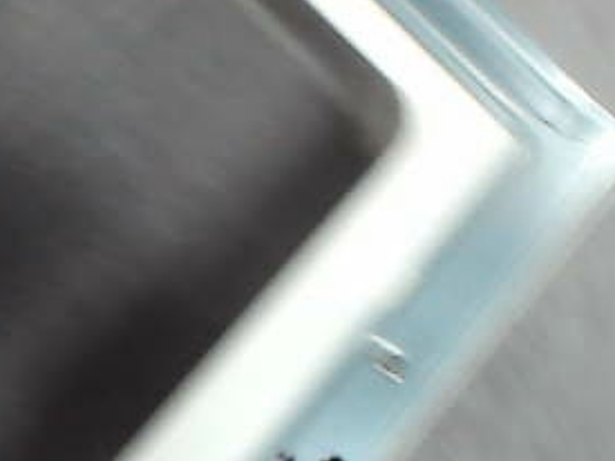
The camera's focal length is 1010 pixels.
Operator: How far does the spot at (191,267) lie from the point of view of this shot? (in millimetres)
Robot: The depth is 258 millimetres.
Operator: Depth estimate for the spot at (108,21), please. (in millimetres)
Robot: Roughly 266 millimetres from the viewpoint.
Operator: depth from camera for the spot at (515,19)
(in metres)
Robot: I'd say 0.298 metres.
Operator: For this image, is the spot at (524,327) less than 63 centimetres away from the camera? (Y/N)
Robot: Y
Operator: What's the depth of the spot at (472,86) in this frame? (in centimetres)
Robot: Maybe 24.4 centimetres.
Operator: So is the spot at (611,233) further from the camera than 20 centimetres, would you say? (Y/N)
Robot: Y
